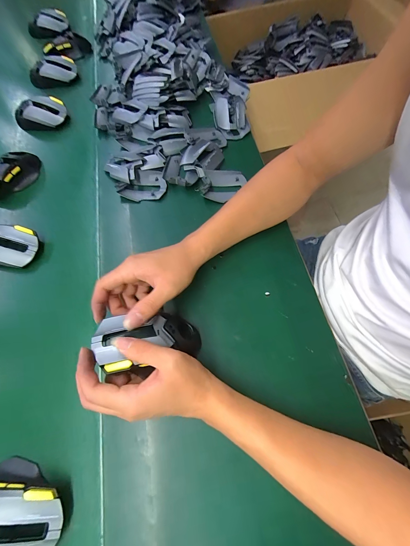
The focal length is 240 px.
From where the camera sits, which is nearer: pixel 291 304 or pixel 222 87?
pixel 291 304

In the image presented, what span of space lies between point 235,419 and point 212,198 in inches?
12.47

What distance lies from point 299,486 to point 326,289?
0.260 m

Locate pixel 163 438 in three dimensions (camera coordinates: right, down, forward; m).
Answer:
(-0.047, 0.187, 0.269)

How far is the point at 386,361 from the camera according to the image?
338mm

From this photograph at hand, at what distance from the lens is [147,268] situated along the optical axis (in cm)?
27.2

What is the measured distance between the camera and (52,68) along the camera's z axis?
0.529 meters

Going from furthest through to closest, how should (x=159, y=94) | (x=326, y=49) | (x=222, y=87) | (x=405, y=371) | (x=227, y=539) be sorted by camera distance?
1. (x=326, y=49)
2. (x=222, y=87)
3. (x=159, y=94)
4. (x=405, y=371)
5. (x=227, y=539)

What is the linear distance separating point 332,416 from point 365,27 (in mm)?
1161

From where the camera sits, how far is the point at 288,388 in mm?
281

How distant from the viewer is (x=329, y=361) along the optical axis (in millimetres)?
298

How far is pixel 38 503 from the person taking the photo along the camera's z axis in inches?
9.24

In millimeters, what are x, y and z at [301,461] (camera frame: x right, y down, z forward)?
(83, 163, 206)

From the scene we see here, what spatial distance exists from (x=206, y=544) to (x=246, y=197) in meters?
0.389

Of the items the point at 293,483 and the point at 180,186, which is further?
the point at 180,186

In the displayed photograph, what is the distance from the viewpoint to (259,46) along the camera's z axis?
762mm

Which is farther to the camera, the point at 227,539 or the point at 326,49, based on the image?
the point at 326,49

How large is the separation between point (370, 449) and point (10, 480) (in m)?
0.373

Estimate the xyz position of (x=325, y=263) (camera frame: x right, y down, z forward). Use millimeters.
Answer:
(204, -16, 404)

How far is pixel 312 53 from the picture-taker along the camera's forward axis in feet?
2.291

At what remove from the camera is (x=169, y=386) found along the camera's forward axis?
0.720 feet

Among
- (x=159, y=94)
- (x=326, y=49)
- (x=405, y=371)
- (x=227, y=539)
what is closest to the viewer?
(x=227, y=539)

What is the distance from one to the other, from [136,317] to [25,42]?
57.83 inches
